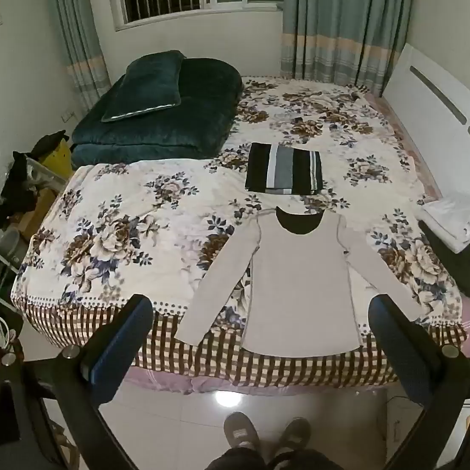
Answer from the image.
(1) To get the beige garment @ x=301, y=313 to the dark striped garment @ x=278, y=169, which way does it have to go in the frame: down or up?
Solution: up
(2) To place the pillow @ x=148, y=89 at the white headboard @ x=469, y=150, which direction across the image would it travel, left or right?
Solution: right
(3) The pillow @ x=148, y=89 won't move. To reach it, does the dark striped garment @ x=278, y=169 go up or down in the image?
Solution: up
